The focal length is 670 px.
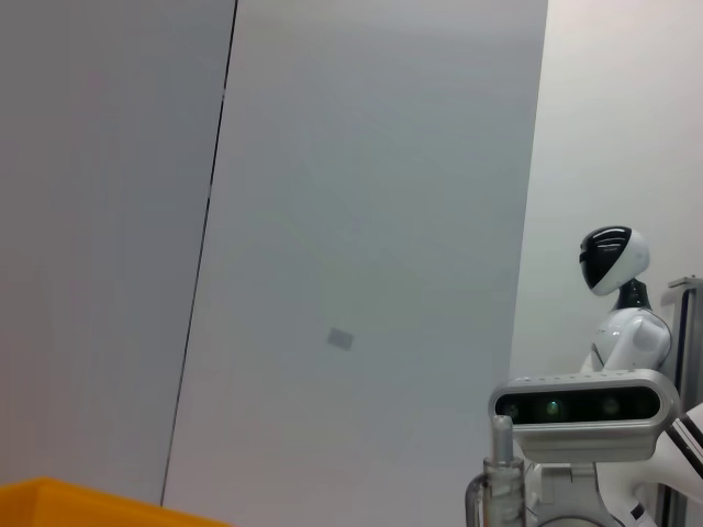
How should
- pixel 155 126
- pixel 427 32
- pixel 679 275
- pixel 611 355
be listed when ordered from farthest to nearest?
1. pixel 679 275
2. pixel 611 355
3. pixel 427 32
4. pixel 155 126

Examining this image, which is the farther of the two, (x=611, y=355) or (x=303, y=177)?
(x=611, y=355)

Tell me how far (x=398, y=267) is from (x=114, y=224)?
330mm

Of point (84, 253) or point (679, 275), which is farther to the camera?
point (679, 275)

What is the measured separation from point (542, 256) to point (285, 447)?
1.908 m

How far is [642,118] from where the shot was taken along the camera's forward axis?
8.258ft

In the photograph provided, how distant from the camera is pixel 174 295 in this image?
81.4 cm

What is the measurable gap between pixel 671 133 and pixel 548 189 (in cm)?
48.0

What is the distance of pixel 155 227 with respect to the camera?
756 millimetres

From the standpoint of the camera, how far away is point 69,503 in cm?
54.1

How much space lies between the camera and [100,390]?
68.8cm

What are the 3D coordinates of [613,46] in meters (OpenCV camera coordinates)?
(1.020, -0.835, 2.563)

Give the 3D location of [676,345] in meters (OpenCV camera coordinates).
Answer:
(0.934, 0.223, 1.905)

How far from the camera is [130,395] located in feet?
2.440

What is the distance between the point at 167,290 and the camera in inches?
31.38

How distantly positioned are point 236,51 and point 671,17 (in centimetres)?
224.3

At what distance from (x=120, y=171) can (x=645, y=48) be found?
2.413 meters

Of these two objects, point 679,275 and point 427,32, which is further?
point 679,275

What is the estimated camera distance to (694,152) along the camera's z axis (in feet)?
8.108

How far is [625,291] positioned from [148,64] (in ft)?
5.650

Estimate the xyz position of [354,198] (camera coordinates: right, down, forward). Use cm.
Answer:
(1.2, -8.5, 83.4)

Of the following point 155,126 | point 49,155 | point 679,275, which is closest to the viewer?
point 49,155

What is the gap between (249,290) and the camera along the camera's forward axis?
2.789 feet
